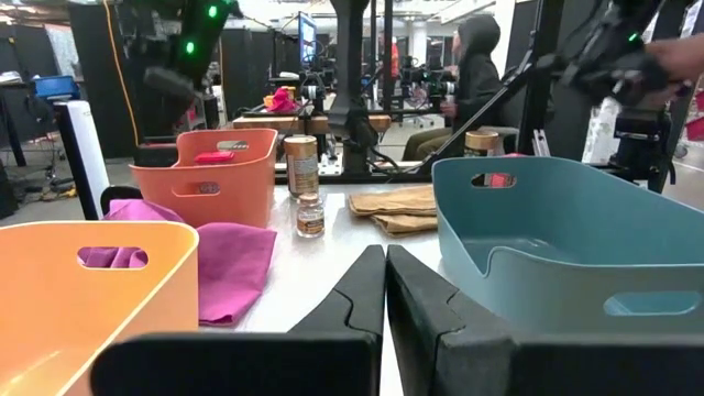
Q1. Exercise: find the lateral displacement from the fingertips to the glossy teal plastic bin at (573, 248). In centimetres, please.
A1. 25.8 cm right

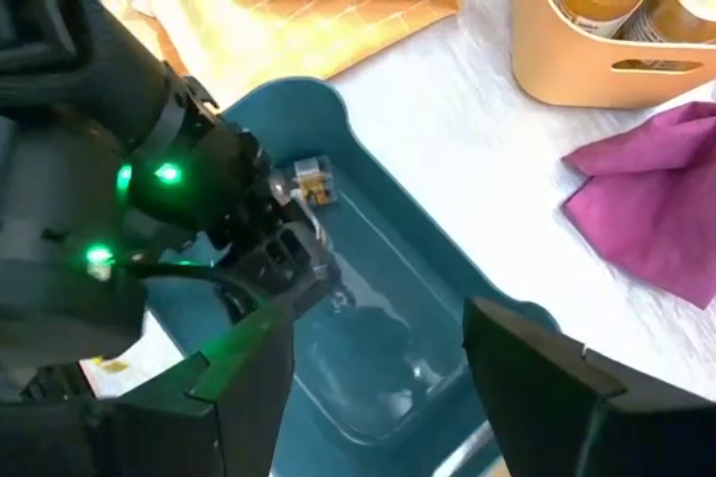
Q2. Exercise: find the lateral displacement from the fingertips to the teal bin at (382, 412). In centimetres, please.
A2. 2.4 cm right

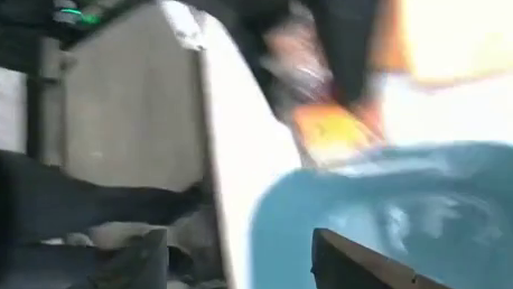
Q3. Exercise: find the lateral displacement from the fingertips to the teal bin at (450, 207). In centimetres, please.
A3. 19.1 cm right

